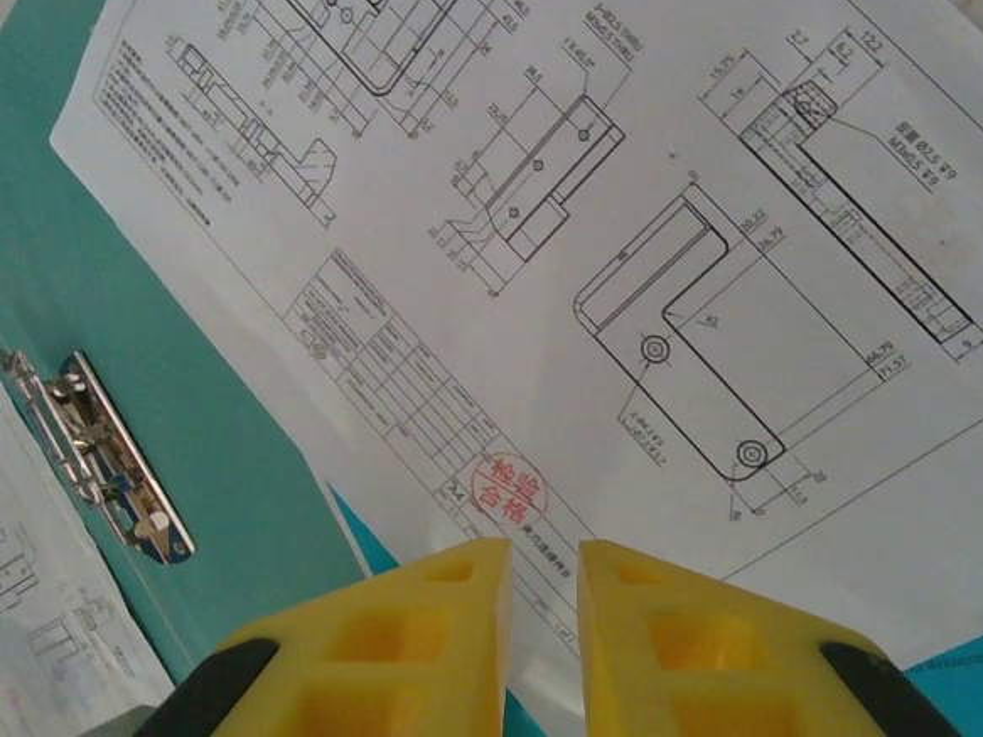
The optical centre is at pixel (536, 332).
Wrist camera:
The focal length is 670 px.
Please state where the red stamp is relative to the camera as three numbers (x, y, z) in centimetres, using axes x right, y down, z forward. -0.8, 4.6, 20.0
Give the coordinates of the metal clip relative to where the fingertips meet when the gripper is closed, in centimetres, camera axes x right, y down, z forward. -19.5, 0.5, 18.3
